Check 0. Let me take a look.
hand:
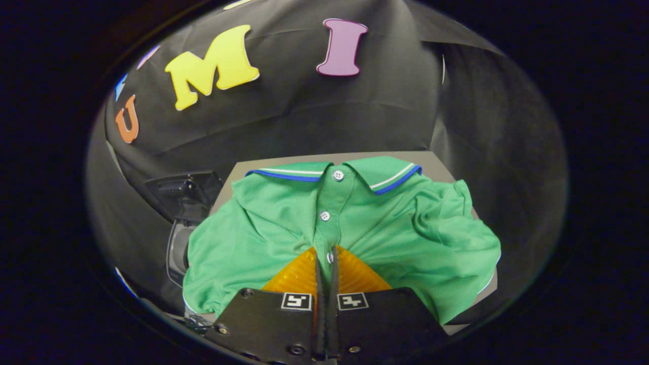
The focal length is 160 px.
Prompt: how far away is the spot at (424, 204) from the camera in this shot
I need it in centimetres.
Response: Approximately 14.1 cm.

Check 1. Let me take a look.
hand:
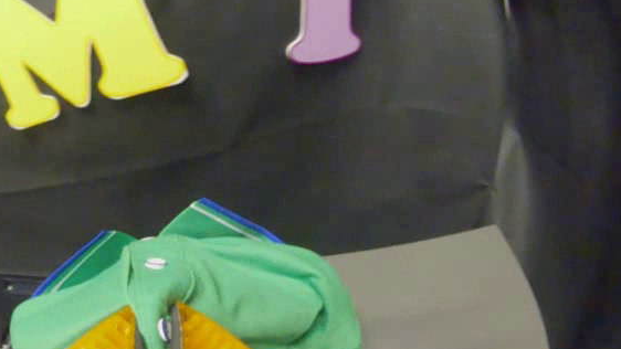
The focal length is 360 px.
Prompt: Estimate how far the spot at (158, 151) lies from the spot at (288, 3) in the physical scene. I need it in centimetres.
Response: Estimated: 39.2 cm.

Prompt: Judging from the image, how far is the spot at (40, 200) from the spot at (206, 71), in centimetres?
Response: roughly 48.5 cm

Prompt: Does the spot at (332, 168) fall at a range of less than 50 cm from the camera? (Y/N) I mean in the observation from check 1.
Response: N

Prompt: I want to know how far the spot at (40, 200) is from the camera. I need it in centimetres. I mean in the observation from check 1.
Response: Around 59.9 cm.

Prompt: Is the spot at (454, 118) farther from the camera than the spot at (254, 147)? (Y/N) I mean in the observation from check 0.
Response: N

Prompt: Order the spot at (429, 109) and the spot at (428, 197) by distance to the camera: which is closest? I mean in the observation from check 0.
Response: Going with the spot at (428, 197).

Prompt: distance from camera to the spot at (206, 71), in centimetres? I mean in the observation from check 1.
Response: Roughly 55.8 cm.

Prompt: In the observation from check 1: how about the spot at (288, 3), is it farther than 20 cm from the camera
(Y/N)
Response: Y

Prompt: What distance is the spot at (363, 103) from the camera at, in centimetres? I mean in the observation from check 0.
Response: The camera is 50.5 cm from the spot at (363, 103).

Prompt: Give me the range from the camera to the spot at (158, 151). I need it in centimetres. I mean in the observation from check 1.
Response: Roughly 61.9 cm from the viewpoint.

